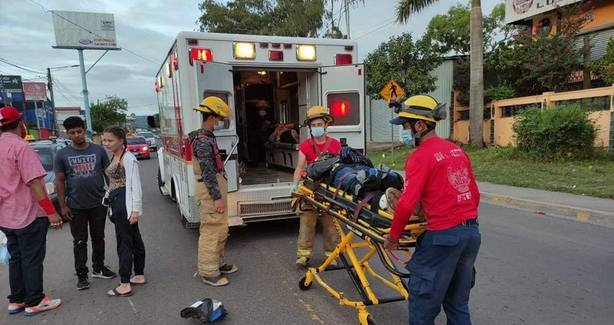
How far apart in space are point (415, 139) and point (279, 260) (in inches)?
116

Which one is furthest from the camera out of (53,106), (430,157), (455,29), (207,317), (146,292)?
(53,106)

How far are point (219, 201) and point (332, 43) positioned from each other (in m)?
3.24

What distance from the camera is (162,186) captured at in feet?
32.1

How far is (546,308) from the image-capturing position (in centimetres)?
352

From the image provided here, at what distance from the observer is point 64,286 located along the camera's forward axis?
438 cm

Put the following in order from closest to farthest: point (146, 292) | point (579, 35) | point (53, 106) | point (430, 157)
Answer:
point (430, 157), point (146, 292), point (579, 35), point (53, 106)

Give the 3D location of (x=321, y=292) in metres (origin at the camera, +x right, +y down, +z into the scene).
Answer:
(0.14, 1.32, 3.96)

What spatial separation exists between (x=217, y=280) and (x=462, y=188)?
2.89m

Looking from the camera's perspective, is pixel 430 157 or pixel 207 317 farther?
pixel 207 317

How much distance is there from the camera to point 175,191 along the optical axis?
6.57 metres

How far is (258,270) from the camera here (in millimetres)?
4633

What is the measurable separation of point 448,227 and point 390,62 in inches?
606

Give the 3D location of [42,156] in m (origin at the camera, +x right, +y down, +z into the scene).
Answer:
(-5.39, -0.13, 8.00)

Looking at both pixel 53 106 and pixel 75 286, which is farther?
pixel 53 106

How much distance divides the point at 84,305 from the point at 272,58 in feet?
12.6

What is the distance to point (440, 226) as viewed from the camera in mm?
2412

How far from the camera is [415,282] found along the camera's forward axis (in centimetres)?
250

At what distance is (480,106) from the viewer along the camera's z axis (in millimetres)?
14047

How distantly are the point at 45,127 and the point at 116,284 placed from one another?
4789cm

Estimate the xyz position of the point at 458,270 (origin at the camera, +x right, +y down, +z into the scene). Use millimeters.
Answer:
(981, 700, 2537)

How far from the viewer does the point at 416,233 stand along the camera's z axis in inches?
102

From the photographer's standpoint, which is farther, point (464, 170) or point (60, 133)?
point (60, 133)
